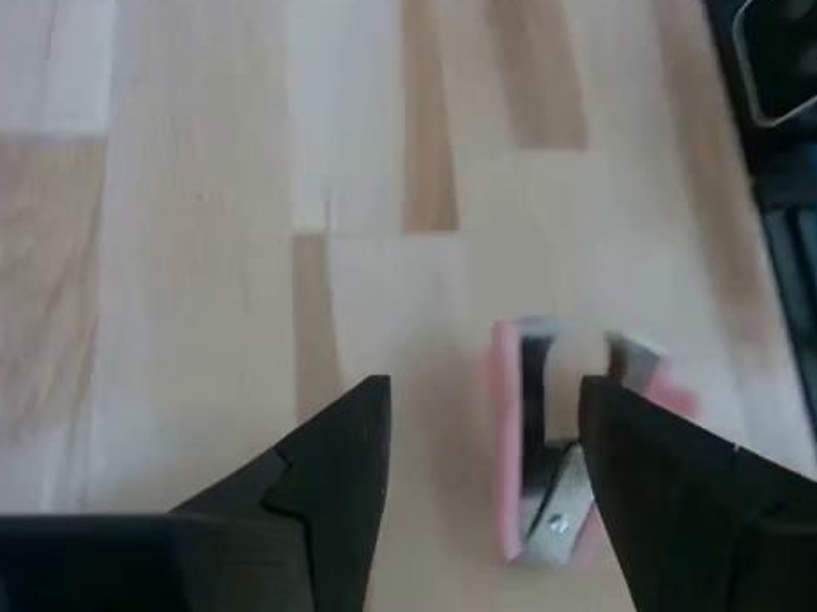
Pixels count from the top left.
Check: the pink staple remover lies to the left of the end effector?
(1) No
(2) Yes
1
